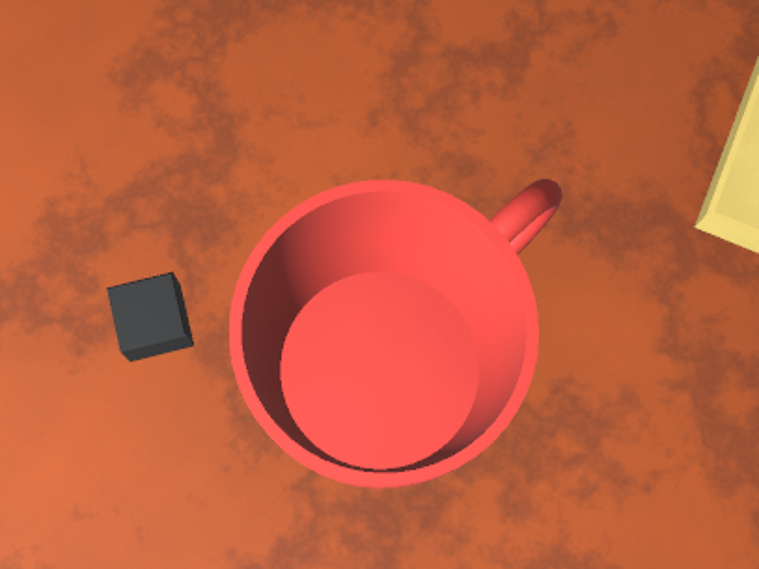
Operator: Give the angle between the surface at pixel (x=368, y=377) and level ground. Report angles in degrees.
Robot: 0 degrees
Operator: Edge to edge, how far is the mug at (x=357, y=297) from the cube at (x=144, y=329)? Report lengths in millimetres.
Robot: 25 mm
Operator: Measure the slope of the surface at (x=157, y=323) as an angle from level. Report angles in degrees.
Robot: 0 degrees
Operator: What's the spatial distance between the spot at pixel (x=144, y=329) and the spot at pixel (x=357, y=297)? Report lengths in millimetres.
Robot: 76 mm
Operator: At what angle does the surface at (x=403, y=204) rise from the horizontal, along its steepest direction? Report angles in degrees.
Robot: 88 degrees
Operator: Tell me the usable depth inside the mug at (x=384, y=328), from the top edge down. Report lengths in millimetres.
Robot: 80 mm
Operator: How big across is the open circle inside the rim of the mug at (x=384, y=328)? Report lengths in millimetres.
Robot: 84 mm
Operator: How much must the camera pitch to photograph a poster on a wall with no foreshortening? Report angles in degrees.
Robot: 78 degrees
